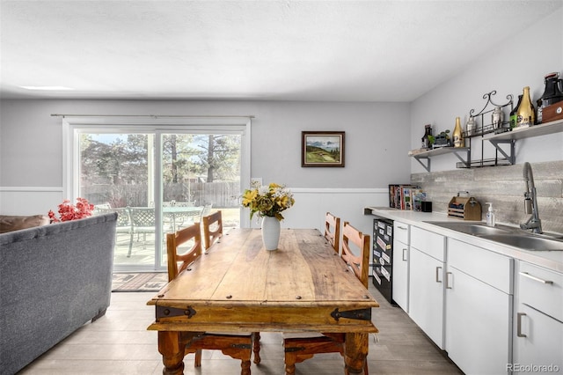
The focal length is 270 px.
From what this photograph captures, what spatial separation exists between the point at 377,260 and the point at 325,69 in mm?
2162

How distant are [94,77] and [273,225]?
2683 mm

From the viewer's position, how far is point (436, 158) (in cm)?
316

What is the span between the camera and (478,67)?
8.06 feet

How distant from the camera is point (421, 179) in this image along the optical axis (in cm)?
344

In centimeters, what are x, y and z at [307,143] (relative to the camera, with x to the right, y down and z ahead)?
(35, -61, 372)

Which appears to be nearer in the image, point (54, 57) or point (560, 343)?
point (560, 343)

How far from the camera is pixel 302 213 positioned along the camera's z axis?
3.74m

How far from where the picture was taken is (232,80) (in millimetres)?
3002

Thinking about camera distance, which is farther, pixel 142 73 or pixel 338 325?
pixel 142 73

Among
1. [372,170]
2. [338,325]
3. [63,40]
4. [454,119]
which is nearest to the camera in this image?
[338,325]

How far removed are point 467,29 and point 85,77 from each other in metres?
3.59

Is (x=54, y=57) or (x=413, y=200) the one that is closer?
(x=54, y=57)

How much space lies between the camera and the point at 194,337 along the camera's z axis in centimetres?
134

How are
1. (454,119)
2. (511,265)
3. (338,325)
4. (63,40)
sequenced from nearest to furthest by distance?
(338,325) → (511,265) → (63,40) → (454,119)

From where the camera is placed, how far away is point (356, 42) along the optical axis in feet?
7.11

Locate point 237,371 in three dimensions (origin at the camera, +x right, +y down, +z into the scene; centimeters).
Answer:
(-30, 124, 184)

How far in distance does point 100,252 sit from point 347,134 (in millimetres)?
3130

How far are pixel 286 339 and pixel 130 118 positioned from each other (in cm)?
356

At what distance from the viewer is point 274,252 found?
5.63 feet

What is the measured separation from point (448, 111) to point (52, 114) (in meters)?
4.89

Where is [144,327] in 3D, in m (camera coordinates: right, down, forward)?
(-1.20, 1.23, 2.38)

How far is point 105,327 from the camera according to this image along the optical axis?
2.39 m
